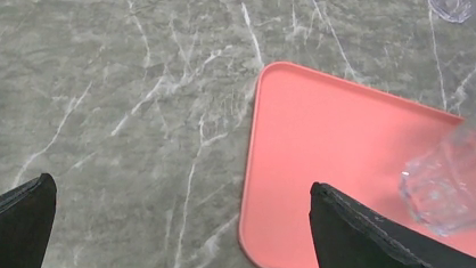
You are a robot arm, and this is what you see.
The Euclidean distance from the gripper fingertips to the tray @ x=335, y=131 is 34.8 cm.
